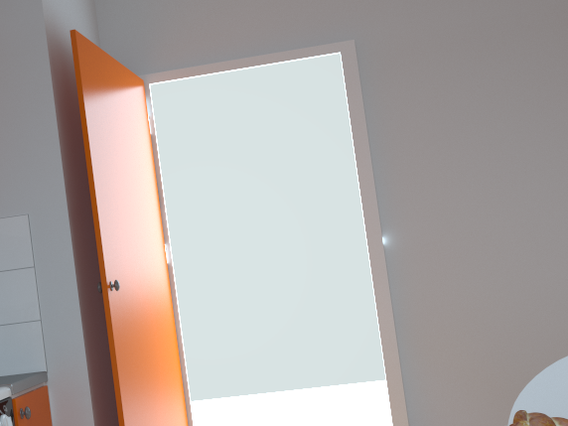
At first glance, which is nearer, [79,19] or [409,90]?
[79,19]

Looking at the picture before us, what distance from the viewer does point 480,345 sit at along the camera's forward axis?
3.82 m

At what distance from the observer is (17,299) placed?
9.73 ft

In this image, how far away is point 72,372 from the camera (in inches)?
116

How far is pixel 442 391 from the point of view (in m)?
3.81

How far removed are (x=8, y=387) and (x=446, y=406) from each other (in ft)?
6.48

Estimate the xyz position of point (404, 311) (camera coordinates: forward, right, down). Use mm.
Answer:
(3842, 509, 422)

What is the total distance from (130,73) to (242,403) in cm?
1273

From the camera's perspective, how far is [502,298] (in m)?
3.83

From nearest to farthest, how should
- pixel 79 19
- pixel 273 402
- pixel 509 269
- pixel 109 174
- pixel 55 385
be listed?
1. pixel 55 385
2. pixel 109 174
3. pixel 79 19
4. pixel 509 269
5. pixel 273 402

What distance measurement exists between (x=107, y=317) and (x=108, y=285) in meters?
0.11

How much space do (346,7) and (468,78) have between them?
607 millimetres

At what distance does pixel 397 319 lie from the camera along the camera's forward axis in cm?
384

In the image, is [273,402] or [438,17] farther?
[273,402]

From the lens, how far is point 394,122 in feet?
12.8

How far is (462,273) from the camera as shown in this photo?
3.85m

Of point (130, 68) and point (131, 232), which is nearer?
point (131, 232)

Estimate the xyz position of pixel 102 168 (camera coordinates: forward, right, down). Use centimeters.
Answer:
(310, -65, -16)

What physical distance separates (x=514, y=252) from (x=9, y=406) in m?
2.25

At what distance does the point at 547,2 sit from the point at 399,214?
1079mm

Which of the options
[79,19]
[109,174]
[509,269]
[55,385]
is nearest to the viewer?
[55,385]

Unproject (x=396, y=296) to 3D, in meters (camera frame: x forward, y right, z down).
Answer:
(3.85, 0.48, 0.36)

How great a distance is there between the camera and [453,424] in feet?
12.5
